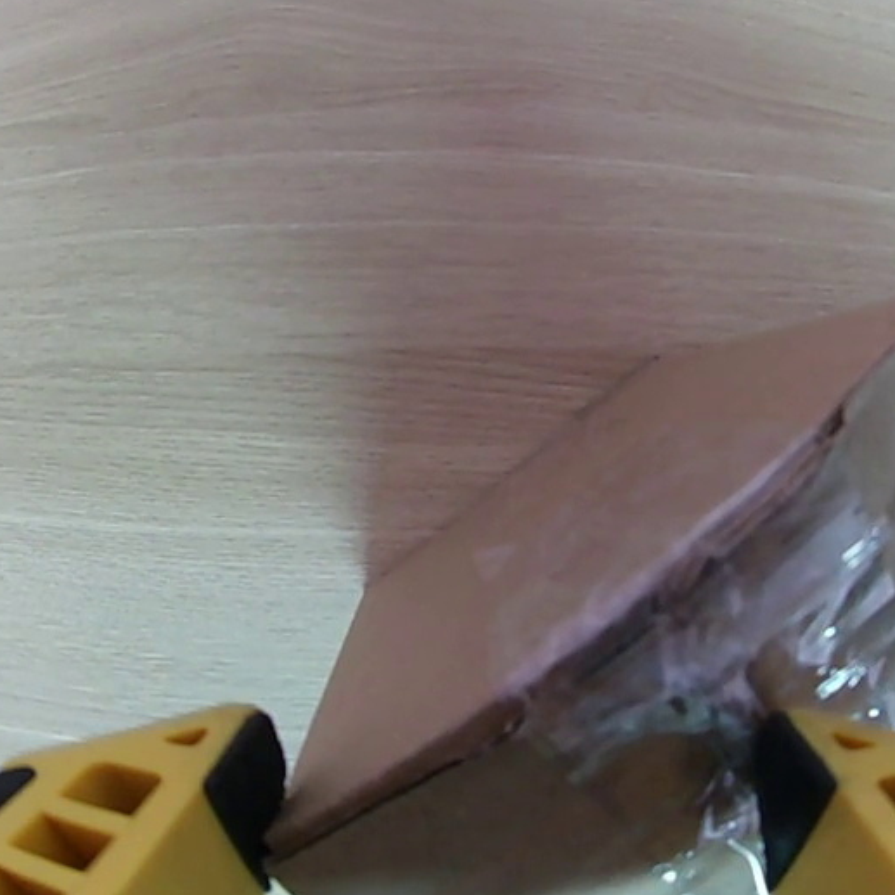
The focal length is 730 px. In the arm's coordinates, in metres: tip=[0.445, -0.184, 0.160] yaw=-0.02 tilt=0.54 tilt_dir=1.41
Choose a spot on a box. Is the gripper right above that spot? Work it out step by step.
Box: at (821, 511)
Where the gripper would land: (528, 744)
Gap right in the picture ≈ 0.034 m
Gap up in the picture ≈ 0.033 m
Picture right, in the arm's axes = (cos(yaw), sin(yaw)) = (cos(-0.02), sin(-0.02)) = (1.000, -0.020)
Picture up, in the arm's axes = (-sin(yaw), cos(yaw)) = (0.020, 1.000)
Move = gap right · picture right + gap up · picture up = 0.034 · (1.000, -0.020) + 0.033 · (0.020, 1.000) = (0.035, 0.032) m
Goal = tip + move = (0.445, -0.184) + (0.035, 0.032) = (0.480, -0.152) m
Length of the move = √(0.035² + 0.032²) = 0.047 m
Lined up (within 0.02 m)? 0.047 ≥ 0.02, so no
